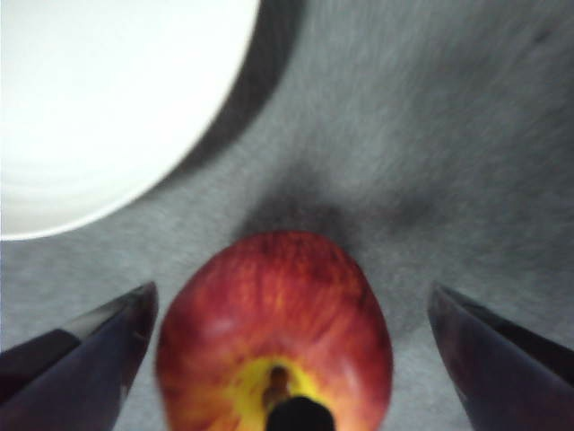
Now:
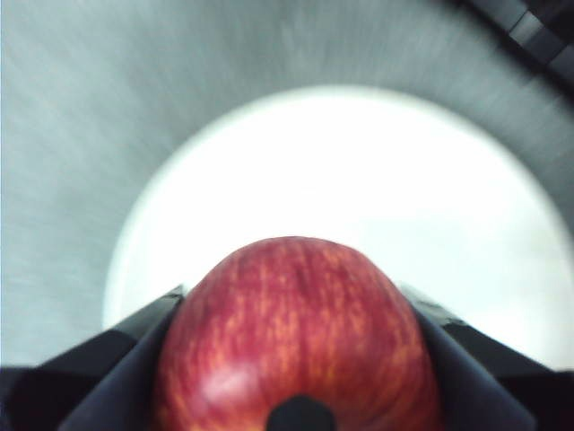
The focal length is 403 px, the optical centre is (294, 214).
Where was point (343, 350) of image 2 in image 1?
moved
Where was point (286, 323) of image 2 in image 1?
moved
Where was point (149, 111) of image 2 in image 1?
out of view
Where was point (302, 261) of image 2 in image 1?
moved
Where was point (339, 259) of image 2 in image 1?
moved
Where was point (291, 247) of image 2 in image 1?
moved
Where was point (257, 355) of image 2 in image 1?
moved
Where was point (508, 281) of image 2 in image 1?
out of view
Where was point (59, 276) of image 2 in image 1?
out of view
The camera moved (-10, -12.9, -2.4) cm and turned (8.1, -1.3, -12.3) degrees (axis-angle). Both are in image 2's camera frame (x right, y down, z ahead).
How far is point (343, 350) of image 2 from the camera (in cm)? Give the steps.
In image 1: it moved, so can't triangulate
Depth ≈ 7.9 cm
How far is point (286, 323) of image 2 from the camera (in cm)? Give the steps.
In image 1: it moved, so can't triangulate
Depth ≈ 8.1 cm
